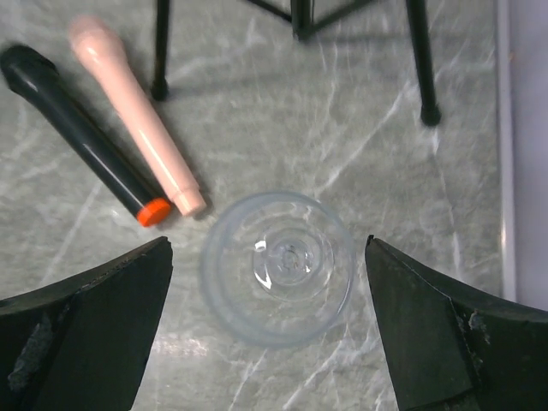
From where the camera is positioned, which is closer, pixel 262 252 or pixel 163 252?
pixel 163 252

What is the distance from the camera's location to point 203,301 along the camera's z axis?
329 millimetres

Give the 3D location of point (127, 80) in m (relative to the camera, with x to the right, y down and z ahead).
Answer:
(-0.153, -0.124, 0.335)

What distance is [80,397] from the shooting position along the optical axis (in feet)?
0.274

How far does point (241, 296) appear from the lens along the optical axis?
1.070ft

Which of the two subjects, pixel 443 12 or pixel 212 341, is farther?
pixel 443 12

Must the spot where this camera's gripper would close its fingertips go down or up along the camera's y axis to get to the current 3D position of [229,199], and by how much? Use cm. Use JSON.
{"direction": "up", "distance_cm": 2.2}

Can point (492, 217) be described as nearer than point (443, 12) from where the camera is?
Yes

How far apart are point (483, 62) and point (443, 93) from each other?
2.07 inches

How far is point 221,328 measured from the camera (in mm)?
323

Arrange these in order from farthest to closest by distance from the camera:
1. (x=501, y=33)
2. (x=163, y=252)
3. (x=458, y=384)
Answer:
1. (x=501, y=33)
2. (x=163, y=252)
3. (x=458, y=384)

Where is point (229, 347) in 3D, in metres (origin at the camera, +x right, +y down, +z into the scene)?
(-0.048, 0.137, 0.320)

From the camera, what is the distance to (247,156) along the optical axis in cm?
34.7

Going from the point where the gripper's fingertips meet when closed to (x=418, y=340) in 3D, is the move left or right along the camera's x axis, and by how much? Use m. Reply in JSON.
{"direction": "right", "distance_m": 0.043}

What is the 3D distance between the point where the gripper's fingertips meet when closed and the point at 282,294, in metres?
0.187

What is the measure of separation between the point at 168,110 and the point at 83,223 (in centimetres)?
15.0

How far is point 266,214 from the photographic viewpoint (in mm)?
336

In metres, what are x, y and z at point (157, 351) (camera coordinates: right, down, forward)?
(-0.120, 0.144, 0.325)

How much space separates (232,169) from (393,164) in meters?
0.161

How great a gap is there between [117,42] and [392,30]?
0.288m

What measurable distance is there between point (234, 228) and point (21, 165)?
25.1cm

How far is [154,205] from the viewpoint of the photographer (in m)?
0.317

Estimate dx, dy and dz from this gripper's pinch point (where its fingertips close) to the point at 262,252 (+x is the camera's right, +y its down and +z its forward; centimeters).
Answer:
(-1.2, 2.9, 18.2)

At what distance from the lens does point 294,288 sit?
32.3 cm

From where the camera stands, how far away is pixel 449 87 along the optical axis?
13.36 inches

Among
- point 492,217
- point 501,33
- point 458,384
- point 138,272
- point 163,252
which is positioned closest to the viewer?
point 458,384

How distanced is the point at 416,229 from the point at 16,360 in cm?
31.5
